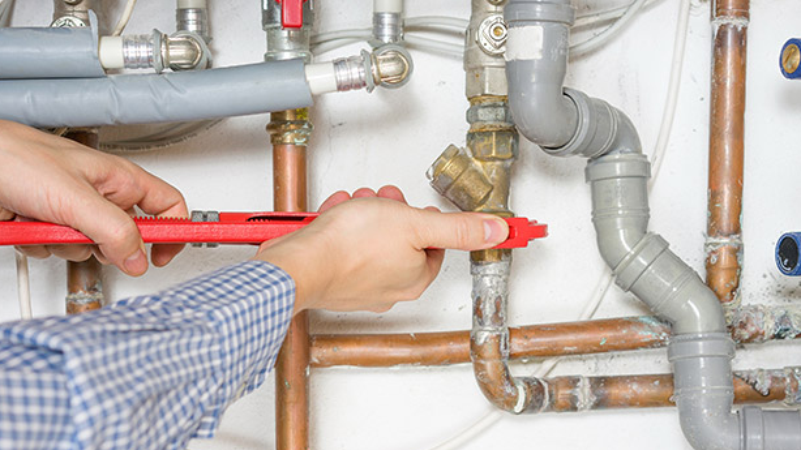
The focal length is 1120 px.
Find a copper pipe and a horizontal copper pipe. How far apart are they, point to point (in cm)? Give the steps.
Copper pipe: pixel (286, 423), depth ~ 79.7 cm
Horizontal copper pipe: pixel (518, 343), depth ~ 79.7 cm
Gap in the image plane ~ 17.5 cm
Depth gap = 79.7 - 79.7 = 0.0 cm
Distance = sqrt(gap in the image plane**2 + depth gap**2) = sqrt(17.5**2 + 0.0**2) = 17.5 cm
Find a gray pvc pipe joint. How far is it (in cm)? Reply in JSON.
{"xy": [706, 394], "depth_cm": 75.0}
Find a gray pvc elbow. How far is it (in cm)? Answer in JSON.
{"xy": [646, 248], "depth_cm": 75.8}
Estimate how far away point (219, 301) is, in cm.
55.9
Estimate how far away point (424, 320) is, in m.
0.839
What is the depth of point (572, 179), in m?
0.825
